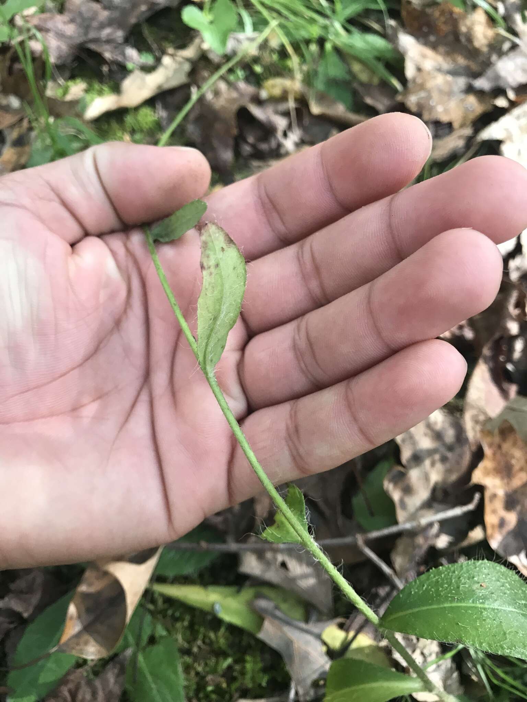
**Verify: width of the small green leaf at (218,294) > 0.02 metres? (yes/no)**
No.

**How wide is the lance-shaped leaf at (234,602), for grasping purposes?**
About 0.4 inches.

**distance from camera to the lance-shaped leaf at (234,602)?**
About 8.9 inches.

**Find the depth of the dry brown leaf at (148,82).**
About 10.8 inches.

